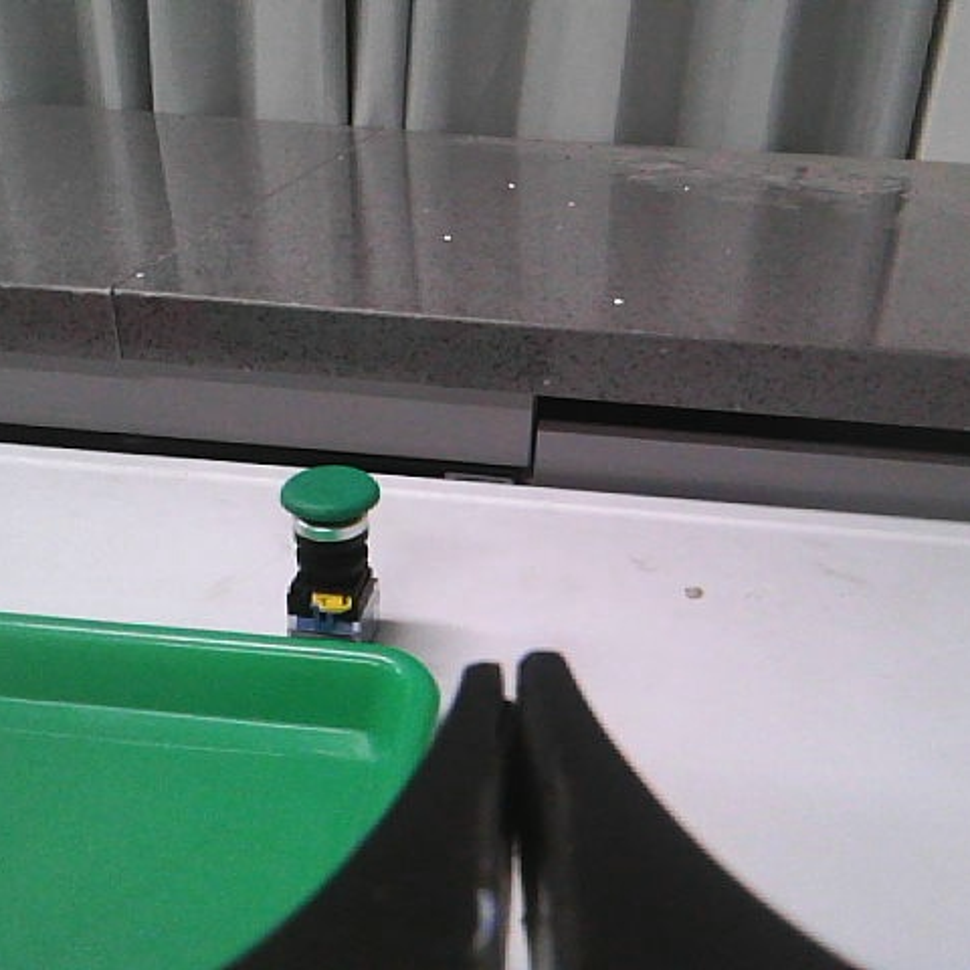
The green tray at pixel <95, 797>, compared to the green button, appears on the left side in the image.
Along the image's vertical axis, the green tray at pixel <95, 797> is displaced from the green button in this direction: down.
